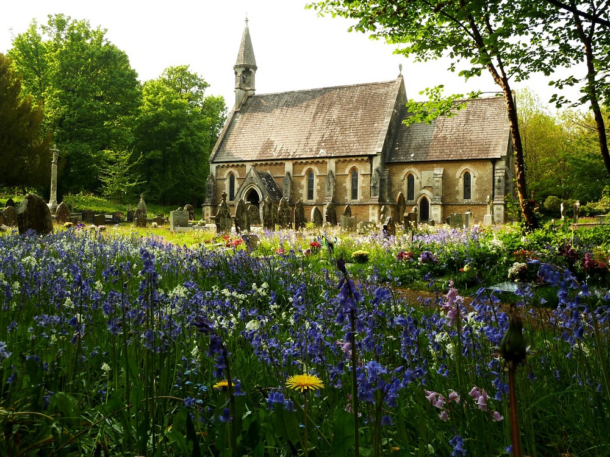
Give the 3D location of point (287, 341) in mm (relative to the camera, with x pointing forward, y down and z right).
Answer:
(3316, 776, -123)

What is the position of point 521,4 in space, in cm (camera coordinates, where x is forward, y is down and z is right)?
(780, -362, 349)

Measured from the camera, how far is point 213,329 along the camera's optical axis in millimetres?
1430

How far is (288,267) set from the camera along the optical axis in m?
7.28

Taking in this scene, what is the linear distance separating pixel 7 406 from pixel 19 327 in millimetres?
1425

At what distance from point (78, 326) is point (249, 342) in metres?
1.14

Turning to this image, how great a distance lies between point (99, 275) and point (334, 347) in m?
4.99

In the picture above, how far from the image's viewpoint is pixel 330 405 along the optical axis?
2611 millimetres

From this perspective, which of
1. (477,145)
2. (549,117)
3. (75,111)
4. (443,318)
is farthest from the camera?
(549,117)

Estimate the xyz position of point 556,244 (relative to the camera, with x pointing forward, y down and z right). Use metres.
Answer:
(9.50, 0.31, 4.94)

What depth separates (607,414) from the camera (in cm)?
241

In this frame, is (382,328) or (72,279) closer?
(382,328)

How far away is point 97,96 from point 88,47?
13.0 ft

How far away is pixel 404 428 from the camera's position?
6.88ft

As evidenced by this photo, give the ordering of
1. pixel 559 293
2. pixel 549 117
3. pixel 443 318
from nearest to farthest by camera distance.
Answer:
pixel 559 293 < pixel 443 318 < pixel 549 117

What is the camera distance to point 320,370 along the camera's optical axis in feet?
9.43

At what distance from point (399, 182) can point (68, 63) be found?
2872 cm

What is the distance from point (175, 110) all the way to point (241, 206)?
30.2 metres

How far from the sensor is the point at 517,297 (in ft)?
23.0

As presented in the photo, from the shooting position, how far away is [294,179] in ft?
117

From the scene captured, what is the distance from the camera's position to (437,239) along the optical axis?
1321 cm

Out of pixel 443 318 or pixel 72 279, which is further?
pixel 72 279

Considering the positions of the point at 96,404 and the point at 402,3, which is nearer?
the point at 96,404
